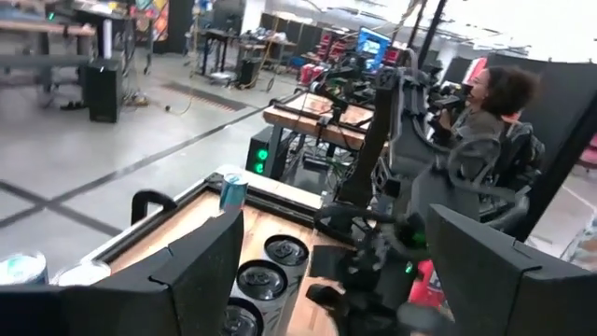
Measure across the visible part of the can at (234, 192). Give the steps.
Physical span ≈ 5.2 cm
Endpoints: (221, 191), (246, 193)
Span in pixels = √((246 - 221)² + (193 - 191)²) = 25 px
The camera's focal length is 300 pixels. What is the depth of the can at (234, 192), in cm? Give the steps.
Distance = focal length · physical span / span in pixels = 300 · 5.2 / 25 = 62.4 cm
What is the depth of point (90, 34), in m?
3.392
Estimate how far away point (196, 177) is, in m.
2.679
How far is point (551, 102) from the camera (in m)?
3.293
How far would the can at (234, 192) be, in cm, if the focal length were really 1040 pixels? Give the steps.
Distance = focal length · physical span / span in pixels = 1040 · 5.2 / 25 = 216.3 cm
